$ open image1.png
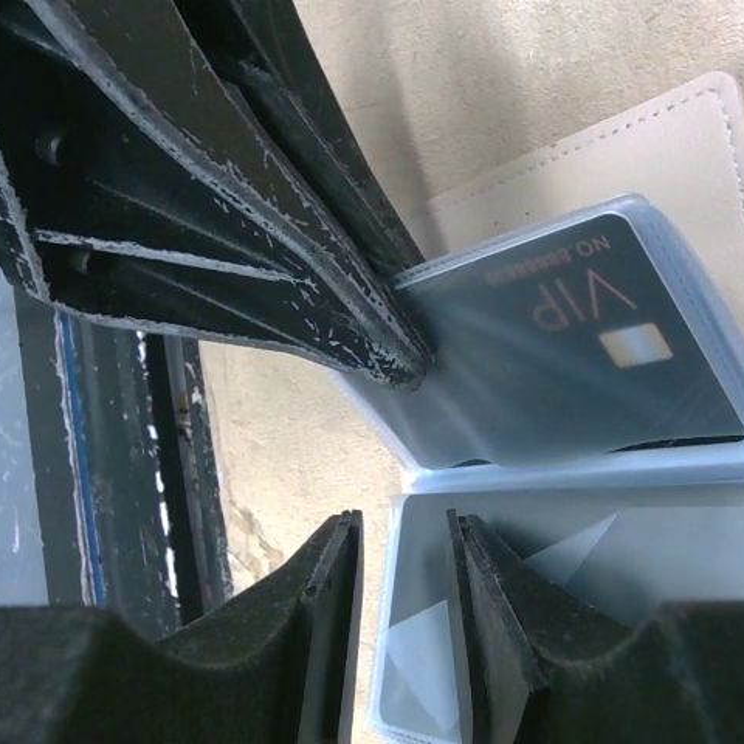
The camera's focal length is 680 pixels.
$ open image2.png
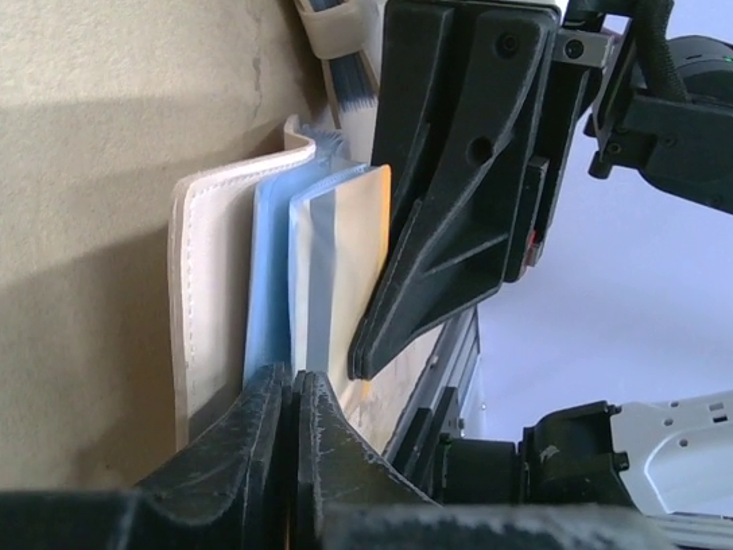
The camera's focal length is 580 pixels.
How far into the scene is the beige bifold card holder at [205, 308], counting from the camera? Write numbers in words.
Fourteen centimetres.
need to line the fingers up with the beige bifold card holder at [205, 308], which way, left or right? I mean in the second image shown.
Left.
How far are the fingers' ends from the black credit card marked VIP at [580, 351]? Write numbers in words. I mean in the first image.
Six centimetres.
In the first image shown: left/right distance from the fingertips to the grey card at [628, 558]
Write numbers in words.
Four centimetres to the right.
